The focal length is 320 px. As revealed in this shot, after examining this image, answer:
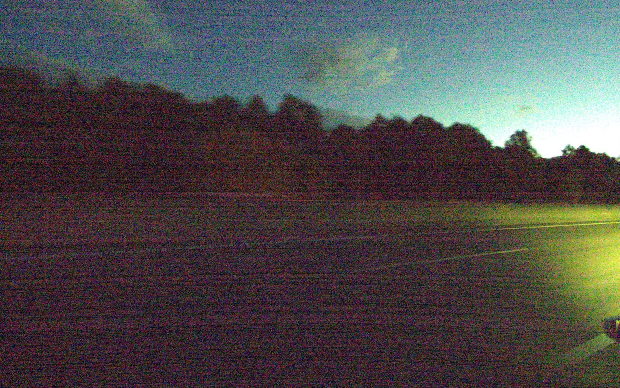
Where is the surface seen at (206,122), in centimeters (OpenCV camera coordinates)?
(-1699, -1140, 5116)

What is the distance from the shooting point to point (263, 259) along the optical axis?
7.08m

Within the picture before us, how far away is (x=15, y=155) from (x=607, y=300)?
56802mm

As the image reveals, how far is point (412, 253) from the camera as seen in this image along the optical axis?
8.29 metres

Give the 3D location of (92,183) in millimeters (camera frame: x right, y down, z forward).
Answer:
(-32123, -1822, 46418)

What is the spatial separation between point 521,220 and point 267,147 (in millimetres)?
27446

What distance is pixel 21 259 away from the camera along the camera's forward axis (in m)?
6.47

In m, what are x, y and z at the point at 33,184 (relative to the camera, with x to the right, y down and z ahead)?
(-40.92, -1.63, 46.66)

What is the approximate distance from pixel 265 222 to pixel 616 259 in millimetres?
9806

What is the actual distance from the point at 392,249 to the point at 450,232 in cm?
573

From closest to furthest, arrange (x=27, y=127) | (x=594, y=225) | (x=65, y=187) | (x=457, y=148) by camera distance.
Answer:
(x=594, y=225), (x=27, y=127), (x=65, y=187), (x=457, y=148)

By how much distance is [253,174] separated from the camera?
4131cm

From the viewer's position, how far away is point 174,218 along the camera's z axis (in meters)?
9.13

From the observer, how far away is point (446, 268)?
21.7 ft

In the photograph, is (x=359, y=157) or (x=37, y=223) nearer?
(x=37, y=223)

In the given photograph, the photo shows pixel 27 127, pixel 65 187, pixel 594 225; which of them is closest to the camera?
pixel 594 225

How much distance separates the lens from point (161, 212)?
898cm

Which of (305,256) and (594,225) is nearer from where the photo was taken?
(305,256)

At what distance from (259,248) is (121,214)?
3.80 m

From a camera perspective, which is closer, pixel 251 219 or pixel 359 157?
pixel 251 219

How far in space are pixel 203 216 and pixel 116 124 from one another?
1751 inches

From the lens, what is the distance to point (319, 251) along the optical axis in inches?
323

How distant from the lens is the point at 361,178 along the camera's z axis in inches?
2778
